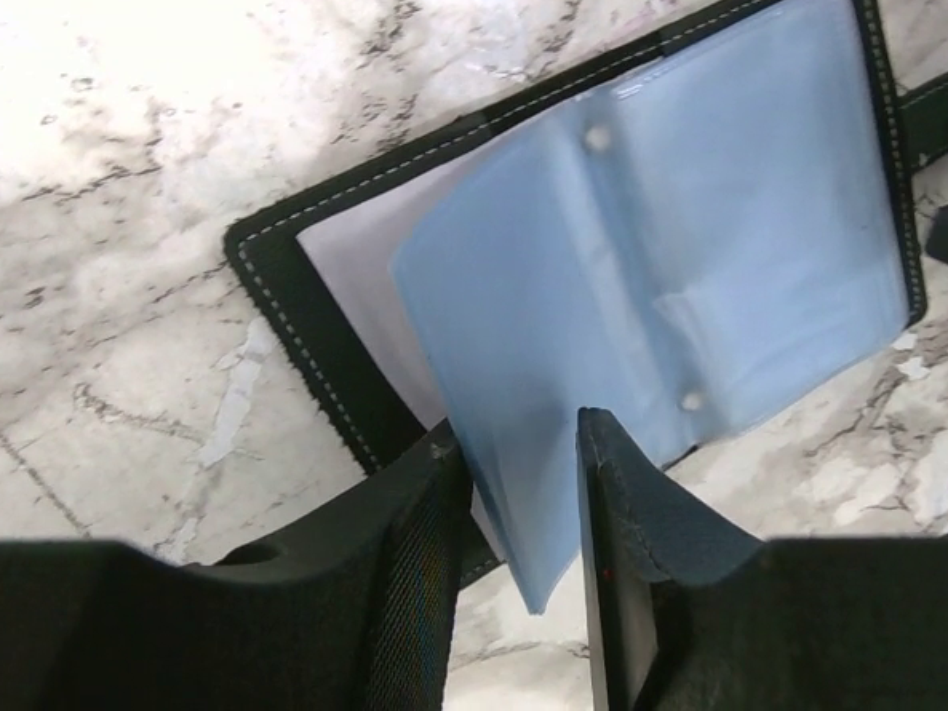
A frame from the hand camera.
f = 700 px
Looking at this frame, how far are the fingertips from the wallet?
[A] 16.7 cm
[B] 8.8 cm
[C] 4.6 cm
[C]
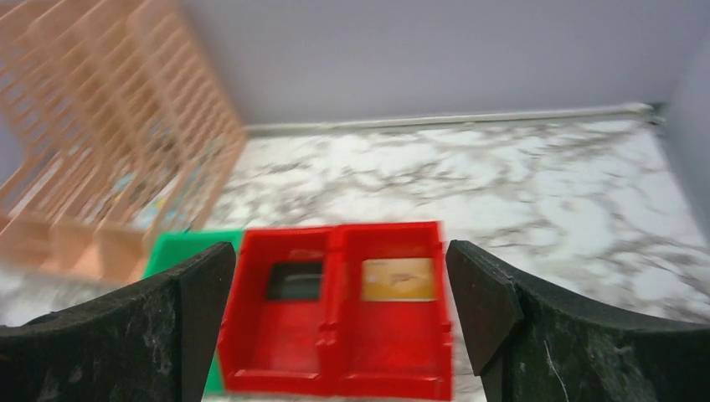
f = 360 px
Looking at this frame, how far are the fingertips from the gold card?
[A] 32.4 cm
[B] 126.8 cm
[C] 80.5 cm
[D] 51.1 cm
[A]
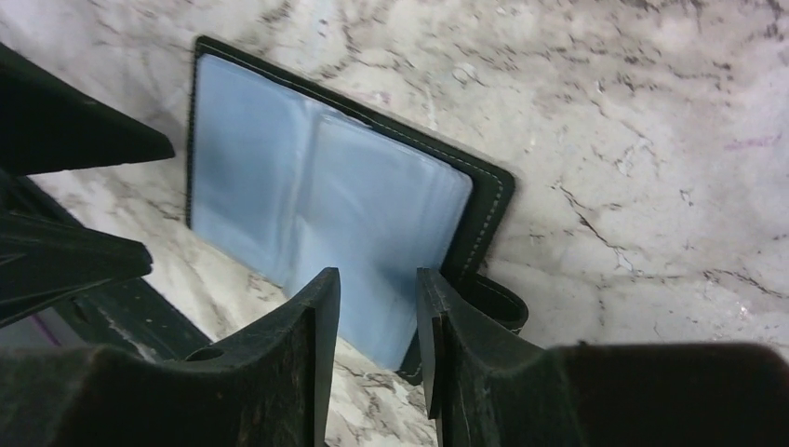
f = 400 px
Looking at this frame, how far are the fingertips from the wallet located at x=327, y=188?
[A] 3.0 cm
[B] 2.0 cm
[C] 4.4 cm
[C]
